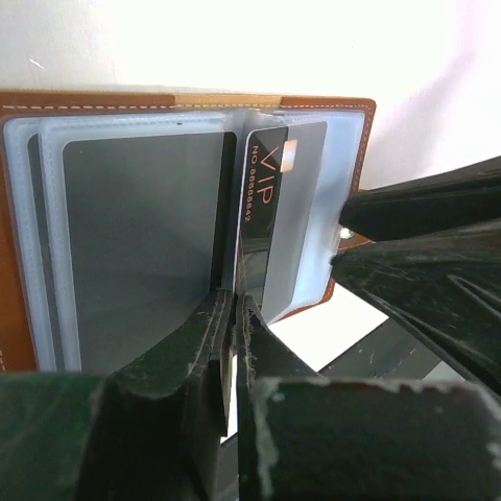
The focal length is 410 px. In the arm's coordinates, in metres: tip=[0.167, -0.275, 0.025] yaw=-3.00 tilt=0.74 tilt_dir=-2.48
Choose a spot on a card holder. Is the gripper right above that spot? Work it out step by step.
Card holder: pixel (34, 307)
Where the gripper would land: (217, 285)
Offset right in the image ≈ -0.061 m
Offset up in the image ≈ 0.018 m (measured in the arm's xy plane; from this camera angle, the point appears below the landing spot)
Image right, in the arm's axes = (cos(yaw), sin(yaw)) = (cos(-3.00), sin(-3.00)) = (-0.990, -0.141)
Image up, in the arm's axes = (-sin(yaw), cos(yaw)) = (0.141, -0.990)
Move = offset right × image right + offset up × image up = -0.061 × (-0.990, -0.141) + 0.018 × (0.141, -0.990) = (0.063, -0.009) m
Target = tip + move = (0.167, -0.275) + (0.063, -0.009) = (0.230, -0.284) m
Length of the move = √(0.063² + (-0.009)²) = 0.064 m
Lined up (within 0.02 m)? 0.064 ≥ 0.02, so no
